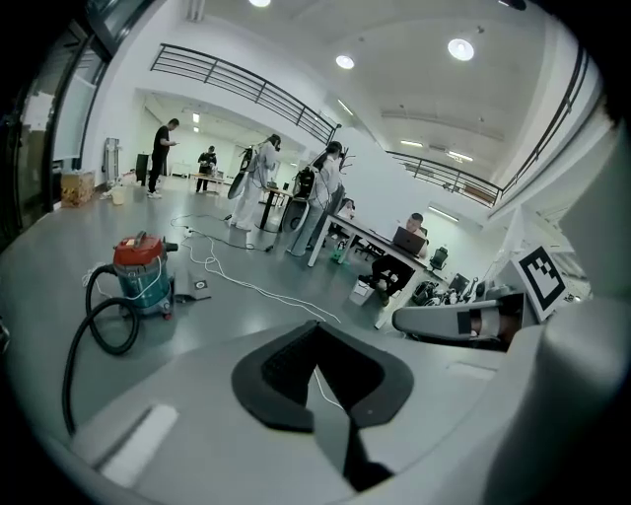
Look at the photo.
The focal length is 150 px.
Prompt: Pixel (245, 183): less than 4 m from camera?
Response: Yes

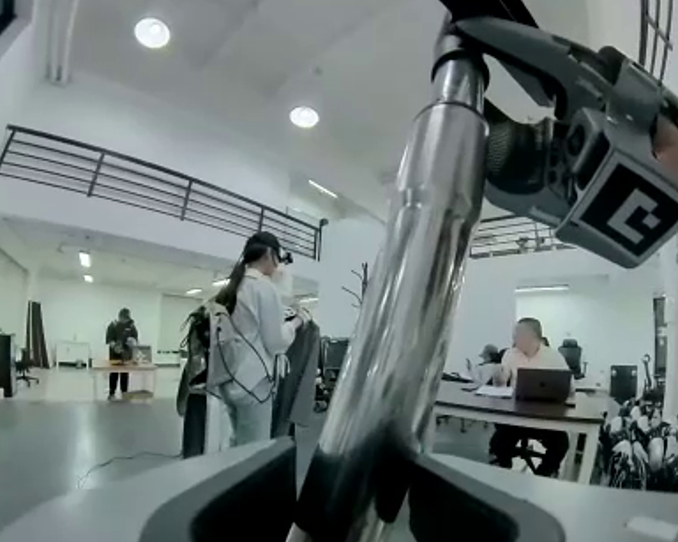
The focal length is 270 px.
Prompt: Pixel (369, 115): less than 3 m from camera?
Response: No

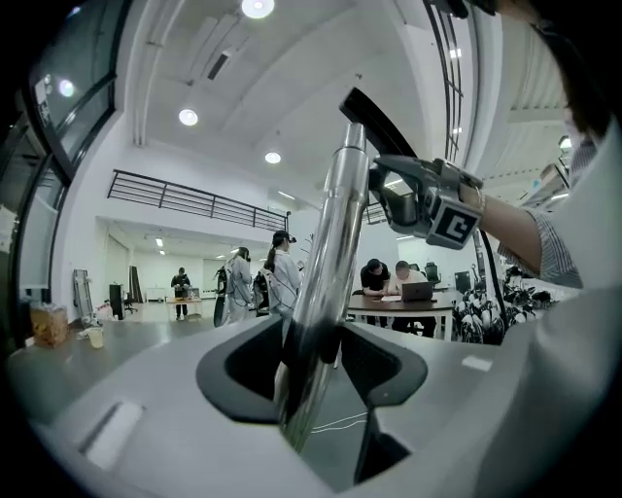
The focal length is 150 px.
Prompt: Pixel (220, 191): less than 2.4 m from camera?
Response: No

